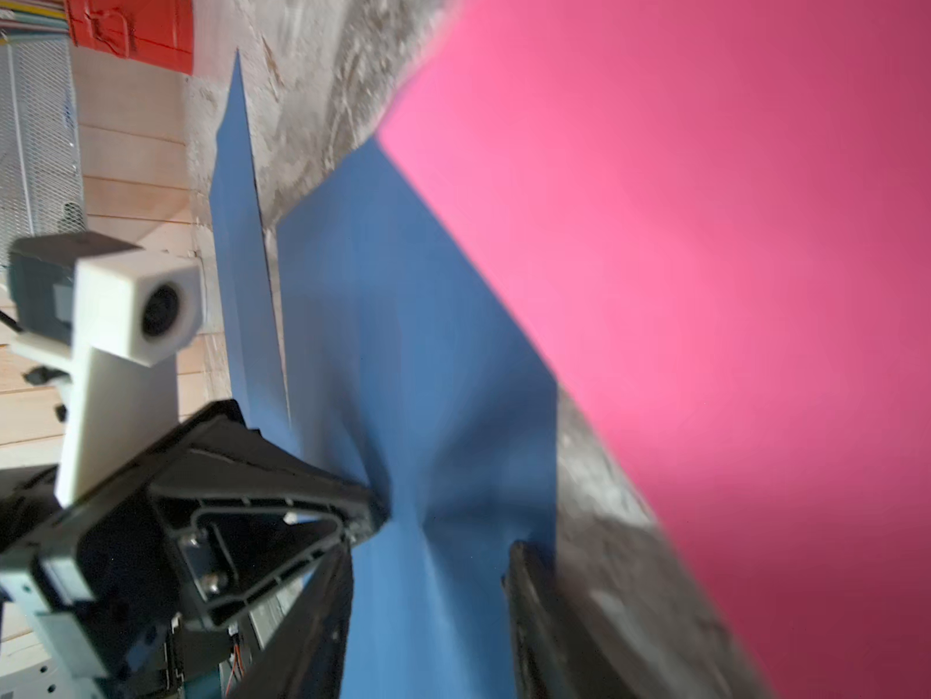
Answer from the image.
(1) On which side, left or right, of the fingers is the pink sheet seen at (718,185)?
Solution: Should be right.
